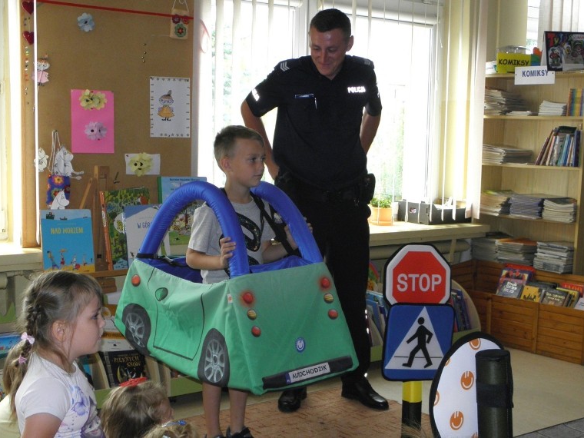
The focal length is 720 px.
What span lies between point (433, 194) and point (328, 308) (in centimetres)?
300

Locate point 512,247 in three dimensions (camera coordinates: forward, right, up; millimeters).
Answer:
(4913, 1511, -192)

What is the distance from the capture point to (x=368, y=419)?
3.17 meters

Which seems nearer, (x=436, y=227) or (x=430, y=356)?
(x=430, y=356)

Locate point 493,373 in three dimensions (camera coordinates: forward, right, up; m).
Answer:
(1.48, 0.41, -0.32)

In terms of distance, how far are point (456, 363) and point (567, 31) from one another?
4623 mm

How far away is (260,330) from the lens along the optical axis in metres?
2.12

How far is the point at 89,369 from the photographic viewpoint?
3.24 m

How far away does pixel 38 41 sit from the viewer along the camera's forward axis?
3375 millimetres

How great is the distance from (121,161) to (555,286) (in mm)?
2808

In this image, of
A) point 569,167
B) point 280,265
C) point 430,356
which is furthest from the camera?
point 569,167

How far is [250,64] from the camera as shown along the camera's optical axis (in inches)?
159

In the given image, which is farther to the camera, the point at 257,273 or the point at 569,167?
the point at 569,167

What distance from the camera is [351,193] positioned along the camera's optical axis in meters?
3.22

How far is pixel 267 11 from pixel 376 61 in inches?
38.4

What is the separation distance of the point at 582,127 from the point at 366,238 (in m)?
2.10

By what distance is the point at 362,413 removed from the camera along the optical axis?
325cm

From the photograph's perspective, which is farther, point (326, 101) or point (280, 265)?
point (326, 101)

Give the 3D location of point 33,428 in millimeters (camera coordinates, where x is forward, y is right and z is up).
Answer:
(1619, -575, -466)

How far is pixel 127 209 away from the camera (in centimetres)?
344

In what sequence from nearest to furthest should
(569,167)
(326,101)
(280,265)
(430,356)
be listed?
(430,356) → (280,265) → (326,101) → (569,167)

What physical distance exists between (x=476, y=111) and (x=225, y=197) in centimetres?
314

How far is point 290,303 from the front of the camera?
223 centimetres
